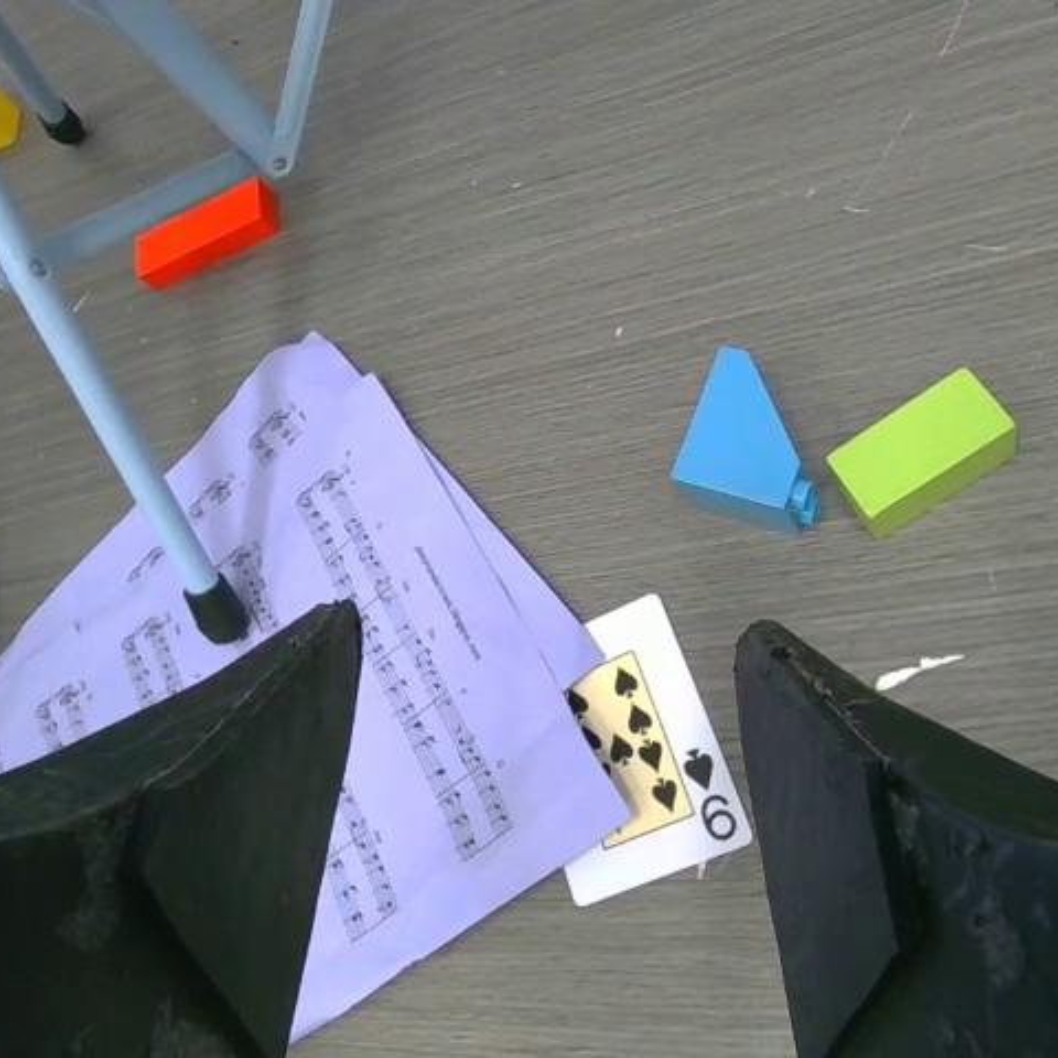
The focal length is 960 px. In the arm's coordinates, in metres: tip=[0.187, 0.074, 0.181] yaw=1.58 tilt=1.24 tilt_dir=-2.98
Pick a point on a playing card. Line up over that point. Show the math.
Playing card: pixel (646, 752)
Where the gripper would land: (769, 748)
Error right in the image ~ -0.040 m
Error up in the image ~ 0.000 m
Image right, in the arm's axes = (cos(yaw), sin(yaw)) = (cos(1.58), sin(1.58)) = (-0.009, 1.000)
Image up, in the arm's axes = (-sin(yaw), cos(yaw)) = (-1.000, -0.009)
Move = error right * image right + error up * image up = -0.040 * (-0.009, 1.000) + 0.000 * (-1.000, -0.009) = (0.000, -0.040) m
Goal = tip + move = (0.187, 0.074) + (0.000, -0.040) = (0.187, 0.034) m
Distance to move = sqrt(0.000**2 + (-0.040)**2) = 0.040 m
Lined up before the move (within 0.02 m)? 0.040 >= 0.02, so no
